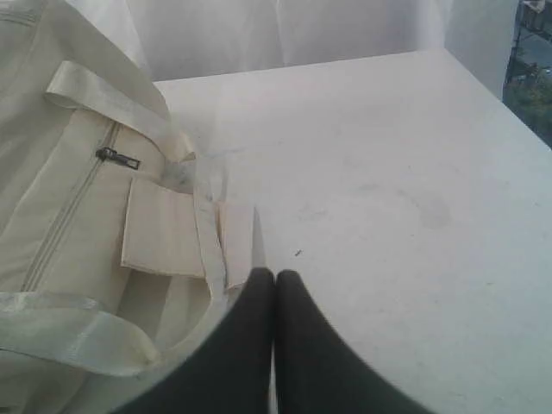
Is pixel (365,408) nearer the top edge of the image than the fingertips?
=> No.
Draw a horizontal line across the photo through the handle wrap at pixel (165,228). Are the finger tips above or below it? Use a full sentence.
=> The finger tips appear below the handle wrap at pixel (165,228) in the photo.
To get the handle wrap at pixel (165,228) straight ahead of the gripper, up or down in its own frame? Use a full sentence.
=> In the end effector's frame, pointing straight at the handle wrap at pixel (165,228) requires the gripper to move down.
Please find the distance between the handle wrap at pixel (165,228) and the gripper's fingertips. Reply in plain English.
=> Straight-line range from the fingertips to the handle wrap at pixel (165,228): 242 millimetres.
